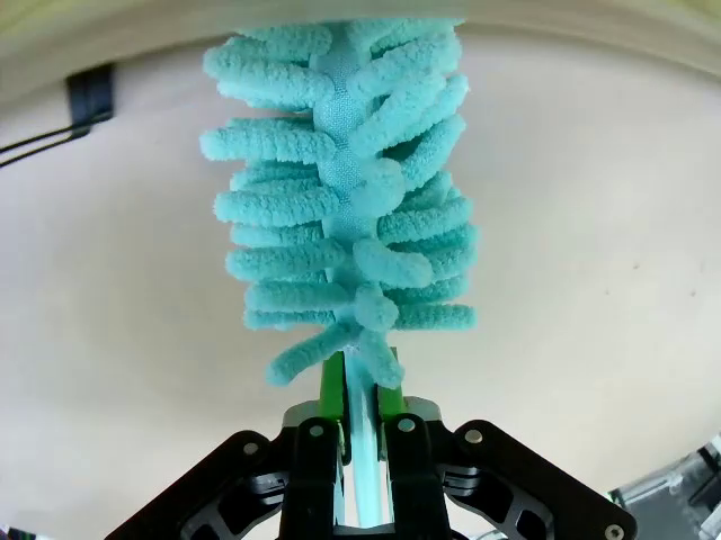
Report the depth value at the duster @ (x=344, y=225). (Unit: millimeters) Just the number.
110
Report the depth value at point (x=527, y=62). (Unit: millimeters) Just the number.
156
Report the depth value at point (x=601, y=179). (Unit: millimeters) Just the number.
185
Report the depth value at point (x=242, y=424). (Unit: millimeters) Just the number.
232
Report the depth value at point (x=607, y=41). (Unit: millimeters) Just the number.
151
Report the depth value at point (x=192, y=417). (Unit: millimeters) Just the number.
226
